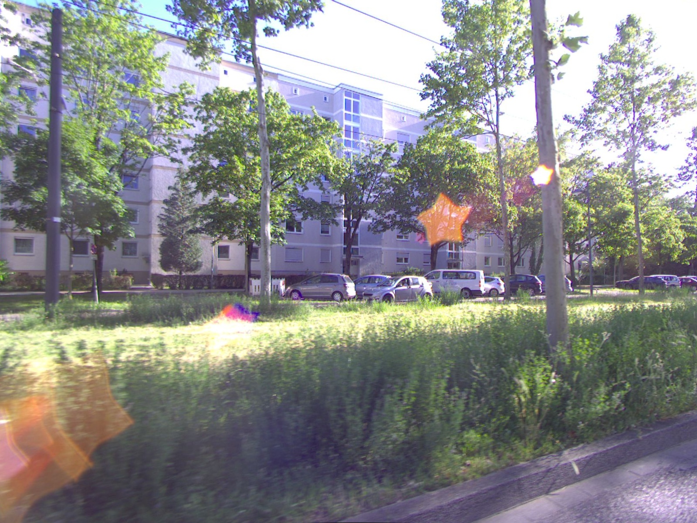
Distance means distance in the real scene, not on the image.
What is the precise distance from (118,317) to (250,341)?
5368mm

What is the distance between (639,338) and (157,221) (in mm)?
36530

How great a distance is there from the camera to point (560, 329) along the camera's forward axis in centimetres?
453

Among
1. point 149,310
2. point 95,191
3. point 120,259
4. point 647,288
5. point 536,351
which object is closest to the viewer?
point 536,351

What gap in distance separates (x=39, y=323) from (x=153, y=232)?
27648 mm

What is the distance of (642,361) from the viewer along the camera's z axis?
4629mm

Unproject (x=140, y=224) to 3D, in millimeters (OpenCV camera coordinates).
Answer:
(-17636, -2992, 36933)

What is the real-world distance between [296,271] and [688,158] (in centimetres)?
3208

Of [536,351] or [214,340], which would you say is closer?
[536,351]

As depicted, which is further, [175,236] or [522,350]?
[175,236]

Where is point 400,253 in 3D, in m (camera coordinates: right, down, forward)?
(6.32, -0.99, 51.30)

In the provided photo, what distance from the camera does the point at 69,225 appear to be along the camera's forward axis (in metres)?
19.9

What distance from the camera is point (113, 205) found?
19.0m

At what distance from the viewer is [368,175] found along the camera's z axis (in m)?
30.1

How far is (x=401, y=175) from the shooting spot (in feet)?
113

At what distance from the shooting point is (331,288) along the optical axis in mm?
24494

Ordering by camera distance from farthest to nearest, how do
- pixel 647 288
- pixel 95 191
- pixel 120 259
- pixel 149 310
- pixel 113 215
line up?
pixel 120 259 → pixel 647 288 → pixel 113 215 → pixel 95 191 → pixel 149 310

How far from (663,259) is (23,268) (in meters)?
84.3

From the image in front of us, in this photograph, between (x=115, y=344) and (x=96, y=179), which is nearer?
(x=115, y=344)

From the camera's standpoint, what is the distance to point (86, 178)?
20199mm

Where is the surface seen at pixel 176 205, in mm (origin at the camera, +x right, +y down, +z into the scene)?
(-13555, -4229, 34268)

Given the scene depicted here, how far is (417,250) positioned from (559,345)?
48.8 metres

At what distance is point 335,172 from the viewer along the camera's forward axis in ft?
93.9
